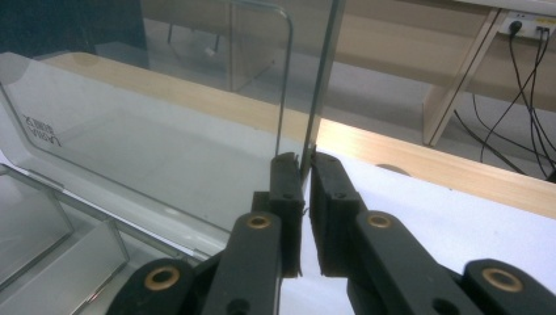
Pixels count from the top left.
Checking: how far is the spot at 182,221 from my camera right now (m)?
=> 0.196
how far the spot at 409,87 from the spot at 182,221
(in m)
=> 2.304
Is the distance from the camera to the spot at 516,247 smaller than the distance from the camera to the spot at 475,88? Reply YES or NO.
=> YES
